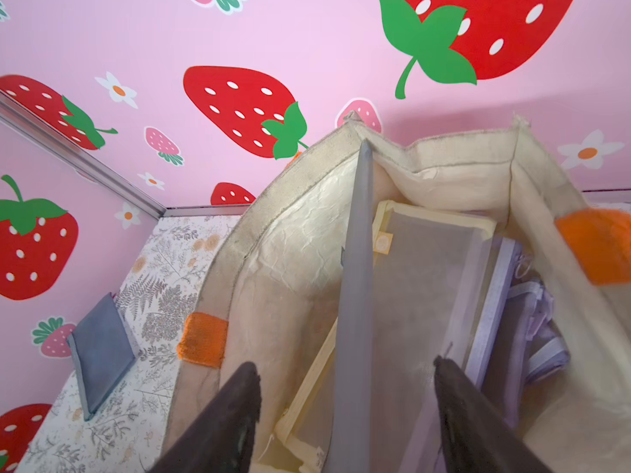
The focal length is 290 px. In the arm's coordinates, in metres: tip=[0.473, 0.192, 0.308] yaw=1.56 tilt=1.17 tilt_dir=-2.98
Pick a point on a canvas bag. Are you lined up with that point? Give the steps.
Canvas bag: at (627, 416)
Spot straight below the gripper: (427, 426)
Error right in the image ≈ 0.112 m
Error up in the image ≈ 0.000 m
Image right, in the arm's axes = (cos(yaw), sin(yaw)) = (cos(1.56), sin(1.56)) = (0.011, 1.000)
Image up, in the arm's axes = (-sin(yaw), cos(yaw)) = (-1.000, 0.011)
Move = error right × image right + error up × image up = 0.112 × (0.011, 1.000) + 0.000 × (-1.000, 0.011) = (0.001, 0.112) m
New position = tip + move = (0.473, 0.192) + (0.001, 0.112) = (0.474, 0.304) m
Distance to move = √(0.001² + 0.112²) = 0.112 m
Lined up (within 0.02 m)? 0.112 ≥ 0.02, so no
